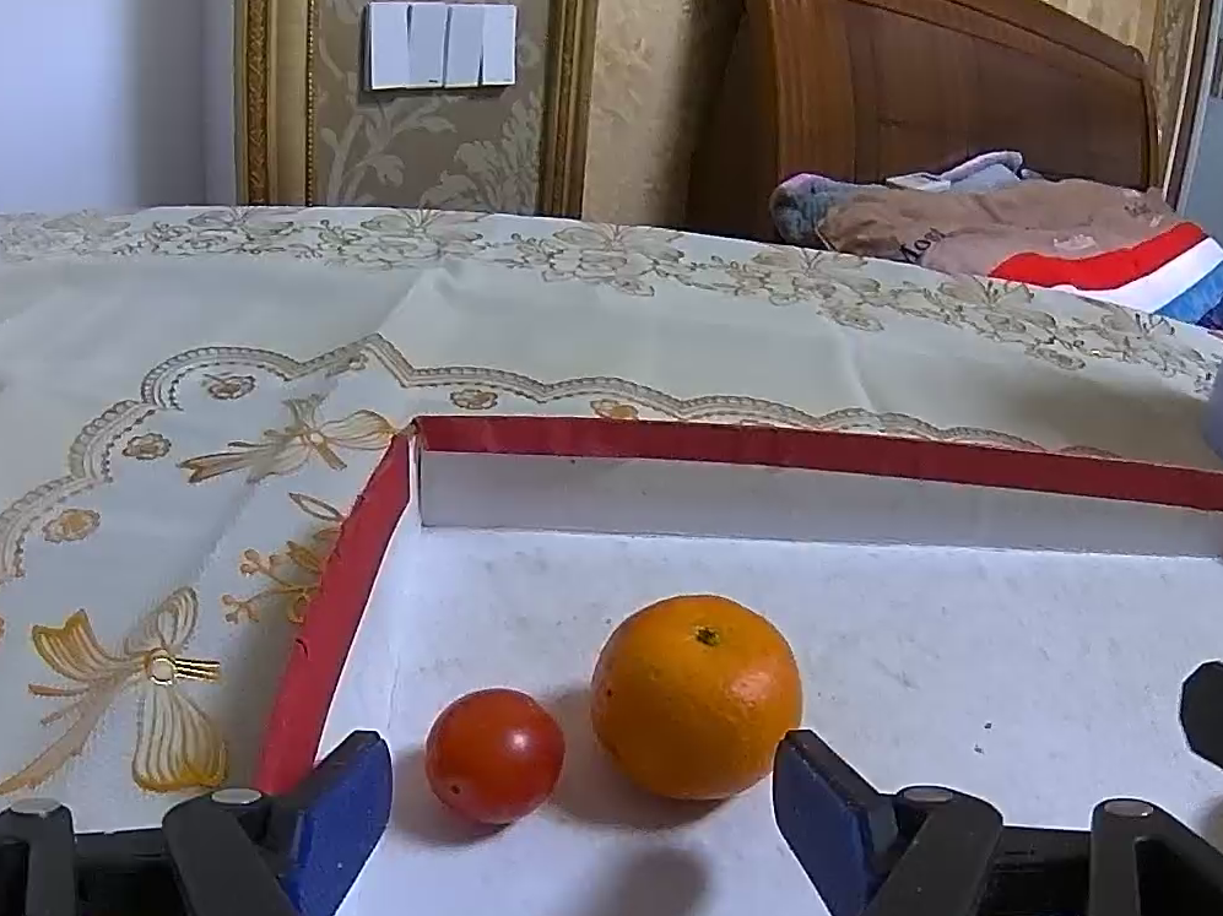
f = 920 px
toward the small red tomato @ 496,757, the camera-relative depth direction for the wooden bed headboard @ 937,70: closer
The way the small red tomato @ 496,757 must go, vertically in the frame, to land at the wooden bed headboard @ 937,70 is up.
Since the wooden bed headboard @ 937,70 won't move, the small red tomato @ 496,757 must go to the right in the image to meet it.
